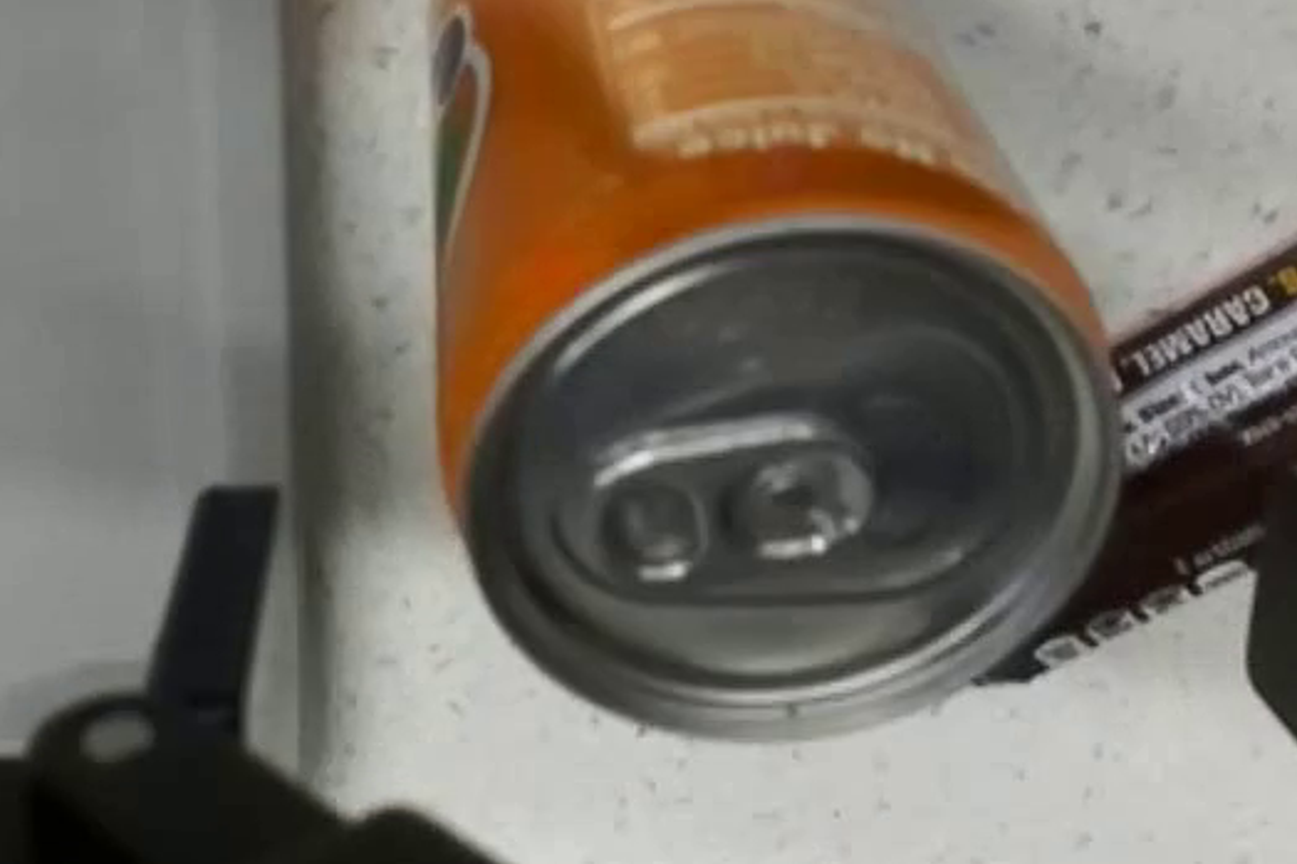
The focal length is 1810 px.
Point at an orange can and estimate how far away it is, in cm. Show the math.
Pixel: (773, 345)
Opposite edges: (442, 454), (980, 124)
Apparent span = √((980 − 442)² + (454 − 124)²) = 631 px
Real span ≈ 5.2 cm
Depth = focal length × real span / apparent span = 1810 × 5.2 / 631 = 14.9 cm
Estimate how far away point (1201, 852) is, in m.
0.320
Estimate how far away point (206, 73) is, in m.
0.226
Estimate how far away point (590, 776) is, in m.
0.308
